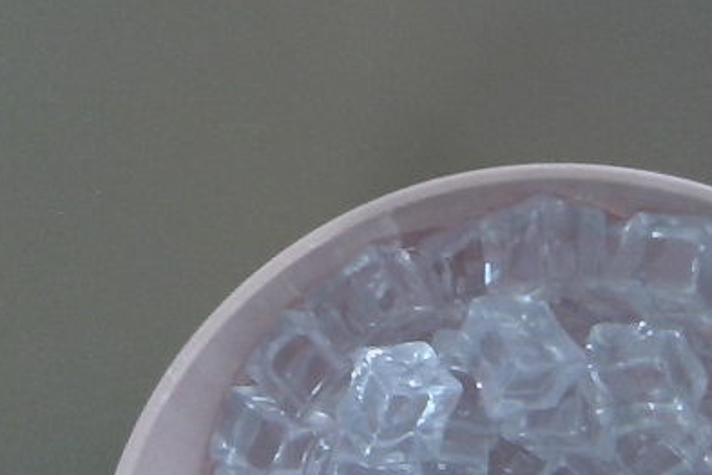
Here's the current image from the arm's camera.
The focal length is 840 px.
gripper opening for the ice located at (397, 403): 2.7 centimeters
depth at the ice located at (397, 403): 21.9 centimeters
